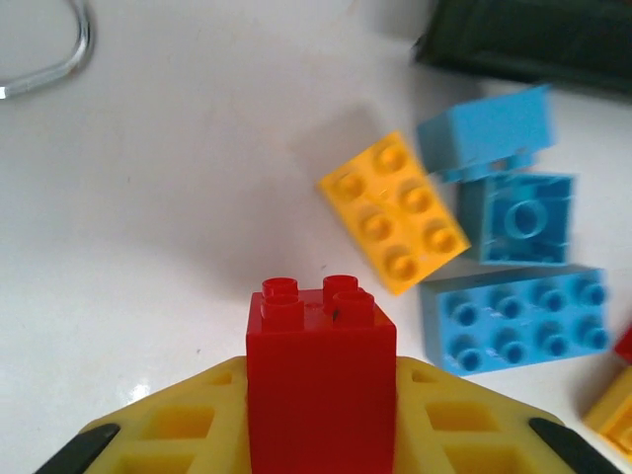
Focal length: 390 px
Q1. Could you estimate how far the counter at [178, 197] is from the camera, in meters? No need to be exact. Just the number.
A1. 0.14

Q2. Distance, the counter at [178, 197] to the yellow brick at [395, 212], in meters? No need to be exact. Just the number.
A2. 0.08

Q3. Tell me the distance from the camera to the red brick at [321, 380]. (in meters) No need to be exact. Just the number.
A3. 0.08

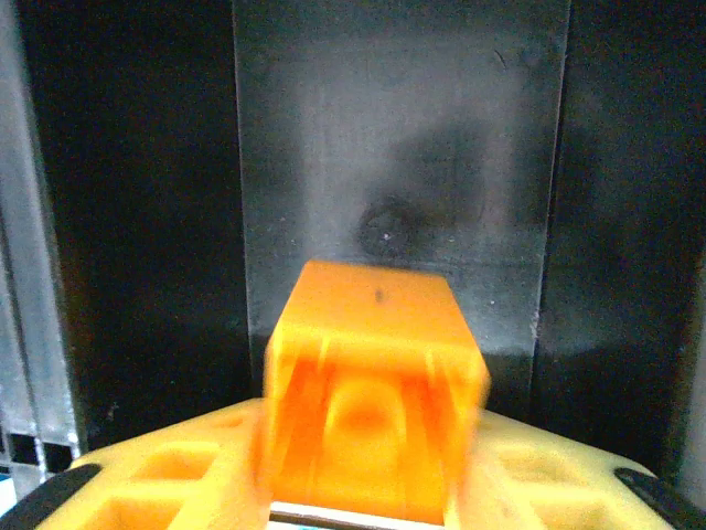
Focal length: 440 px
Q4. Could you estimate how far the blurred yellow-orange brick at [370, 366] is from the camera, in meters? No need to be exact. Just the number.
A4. 0.07

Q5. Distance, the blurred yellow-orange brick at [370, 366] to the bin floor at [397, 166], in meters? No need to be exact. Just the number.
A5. 0.08

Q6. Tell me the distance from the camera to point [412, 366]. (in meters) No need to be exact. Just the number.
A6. 0.07

